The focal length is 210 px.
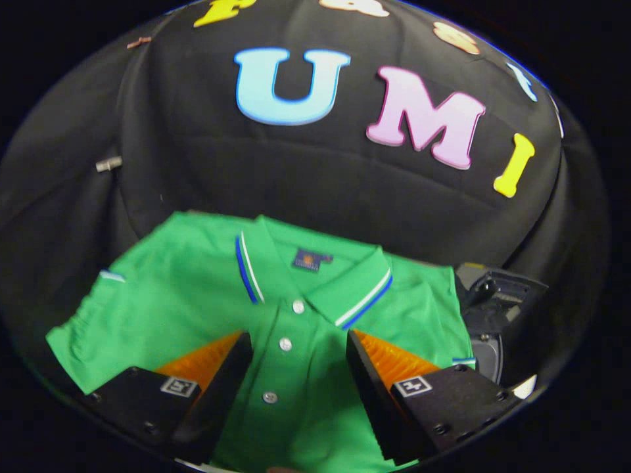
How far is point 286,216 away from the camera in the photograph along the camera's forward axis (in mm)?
744

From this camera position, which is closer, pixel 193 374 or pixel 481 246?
pixel 193 374

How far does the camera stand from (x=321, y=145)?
579 millimetres

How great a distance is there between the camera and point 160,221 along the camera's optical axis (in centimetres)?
73.4

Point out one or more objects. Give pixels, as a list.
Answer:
- green polo shirt [185,302]
- small metal fitting [108,164]

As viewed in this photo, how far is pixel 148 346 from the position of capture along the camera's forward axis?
0.11m

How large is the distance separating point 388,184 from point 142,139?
0.93 metres

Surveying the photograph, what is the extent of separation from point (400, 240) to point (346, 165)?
0.38 m

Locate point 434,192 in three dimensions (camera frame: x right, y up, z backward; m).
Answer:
(0.411, 0.175, -0.628)

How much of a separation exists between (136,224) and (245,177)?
548 millimetres

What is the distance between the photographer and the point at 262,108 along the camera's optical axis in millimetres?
508

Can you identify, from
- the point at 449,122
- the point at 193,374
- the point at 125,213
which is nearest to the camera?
the point at 193,374

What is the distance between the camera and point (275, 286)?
18.8 cm

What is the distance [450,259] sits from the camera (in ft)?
2.60

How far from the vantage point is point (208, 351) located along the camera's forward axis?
3.66 inches

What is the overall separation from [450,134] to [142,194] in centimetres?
116.1

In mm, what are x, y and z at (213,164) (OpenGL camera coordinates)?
(-349, 289, -632)

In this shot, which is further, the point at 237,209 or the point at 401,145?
the point at 237,209
